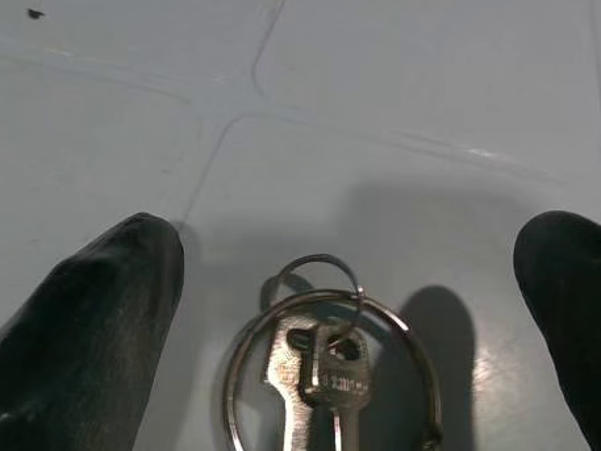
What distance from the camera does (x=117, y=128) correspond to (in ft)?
0.41

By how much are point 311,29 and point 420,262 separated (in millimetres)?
76

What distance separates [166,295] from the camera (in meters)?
0.09

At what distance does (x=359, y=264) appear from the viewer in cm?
11.9

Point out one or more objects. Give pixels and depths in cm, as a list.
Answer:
- keys (330, 416): 9.7 cm

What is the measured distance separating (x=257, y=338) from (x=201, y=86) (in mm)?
66

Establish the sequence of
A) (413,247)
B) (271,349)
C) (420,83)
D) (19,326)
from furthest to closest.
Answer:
(420,83), (413,247), (271,349), (19,326)

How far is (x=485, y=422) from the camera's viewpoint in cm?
10.8

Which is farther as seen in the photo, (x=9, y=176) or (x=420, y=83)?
(x=420, y=83)

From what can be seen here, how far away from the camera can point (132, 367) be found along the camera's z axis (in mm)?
79

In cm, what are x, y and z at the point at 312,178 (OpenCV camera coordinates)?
(0.3, -1.1, 12.8)

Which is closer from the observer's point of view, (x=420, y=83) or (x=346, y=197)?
(x=346, y=197)

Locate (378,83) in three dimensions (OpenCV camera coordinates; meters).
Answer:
(0.022, -0.040, 0.148)

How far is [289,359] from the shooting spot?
10.1cm

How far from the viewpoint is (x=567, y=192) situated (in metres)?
0.14

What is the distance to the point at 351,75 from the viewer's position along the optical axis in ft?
0.48

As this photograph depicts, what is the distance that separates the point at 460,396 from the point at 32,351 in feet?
0.27

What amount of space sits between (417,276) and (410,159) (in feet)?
0.11
